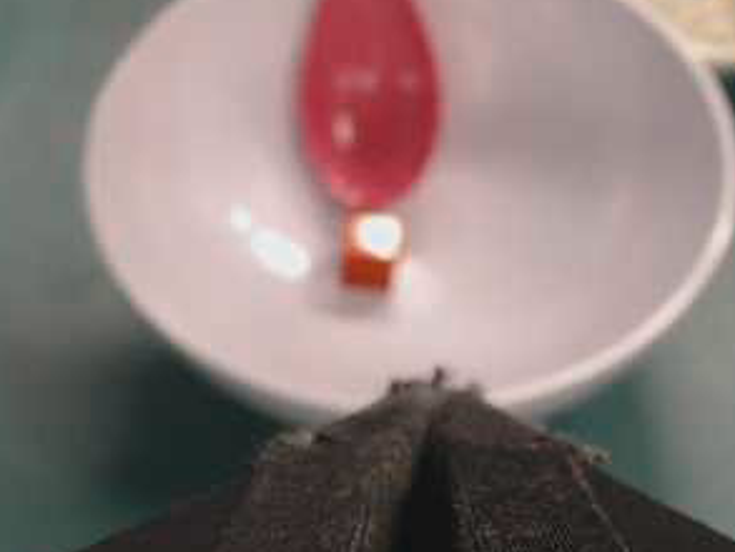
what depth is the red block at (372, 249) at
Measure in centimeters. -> 38.4 cm.
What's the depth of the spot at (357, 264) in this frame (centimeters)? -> 38.4 cm.
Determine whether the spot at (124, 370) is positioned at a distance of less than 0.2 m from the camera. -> Nope.
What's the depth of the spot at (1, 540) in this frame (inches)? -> 14.0 in.
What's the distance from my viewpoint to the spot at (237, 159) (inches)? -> 15.6 in.
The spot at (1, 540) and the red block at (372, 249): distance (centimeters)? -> 10.9 cm.
